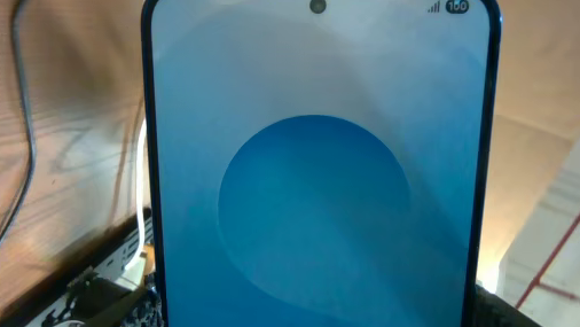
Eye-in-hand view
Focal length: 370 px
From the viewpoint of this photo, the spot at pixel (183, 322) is 89 millimeters away.
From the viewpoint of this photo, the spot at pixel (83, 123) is 458 millimeters away.
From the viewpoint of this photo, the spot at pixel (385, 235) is 82 millimeters away.
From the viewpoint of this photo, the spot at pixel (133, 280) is 688 millimeters away.
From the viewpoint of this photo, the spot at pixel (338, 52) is 76 millimeters away.
